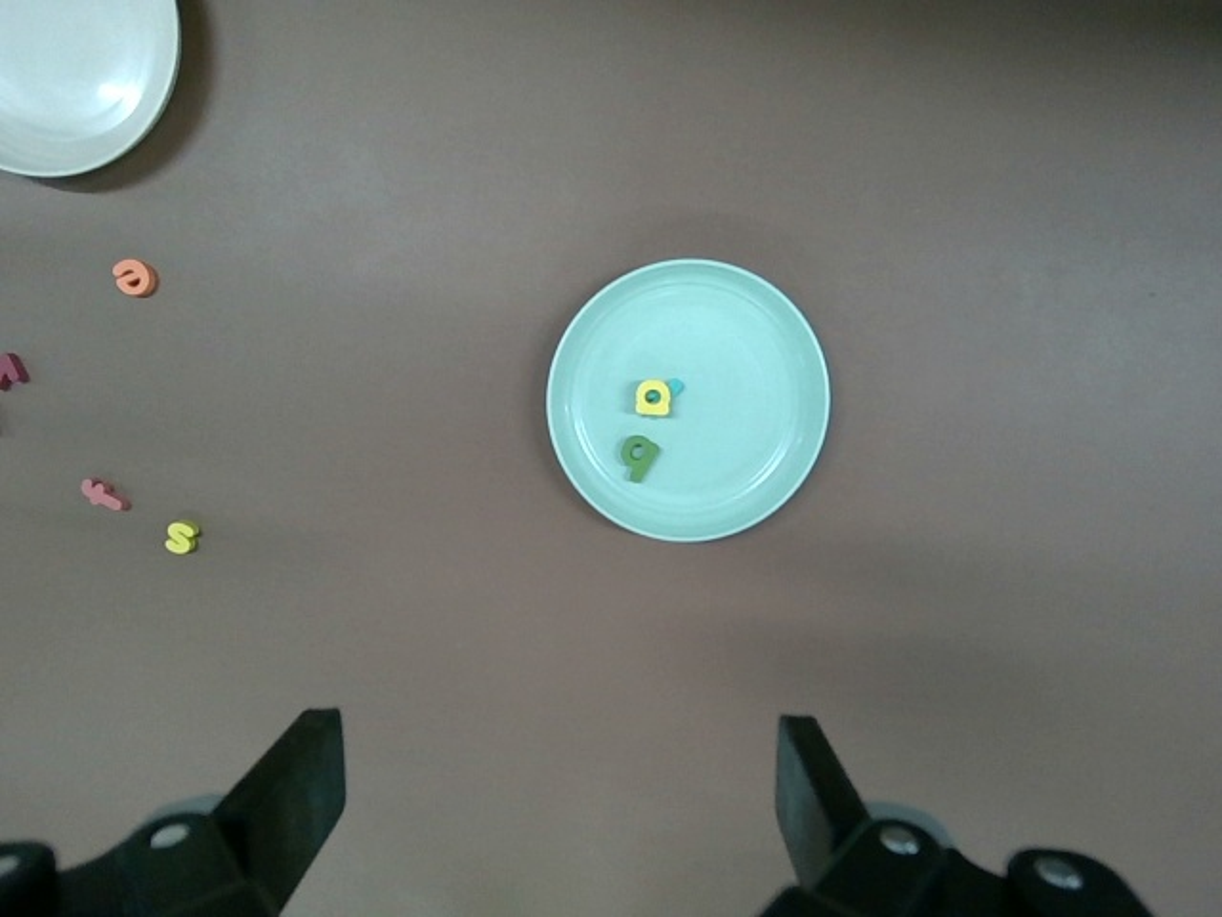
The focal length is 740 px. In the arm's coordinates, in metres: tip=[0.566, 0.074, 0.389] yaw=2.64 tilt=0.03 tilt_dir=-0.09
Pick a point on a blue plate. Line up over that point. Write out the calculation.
Blue plate: at (707, 325)
Where the gripper would land: (611, 475)
Offset right in the image: about 0.070 m
Offset up in the image: about 0.107 m
Image right, in the arm's axes = (cos(yaw), sin(yaw)) = (cos(2.64), sin(2.64)) = (-0.877, 0.481)
Image up, in the arm's axes = (-sin(yaw), cos(yaw)) = (-0.481, -0.877)
Move = offset right * image right + offset up * image up = 0.070 * (-0.877, 0.481) + 0.107 * (-0.481, -0.877) = (-0.113, -0.060) m
Target = tip + move = (0.566, 0.074) + (-0.113, -0.060) = (0.453, 0.014) m
Length of the move = sqrt((-0.113)^2 + (-0.060)^2) = 0.128 m
Lined up before moving (within 0.02 m)? 0.128 >= 0.02, so no
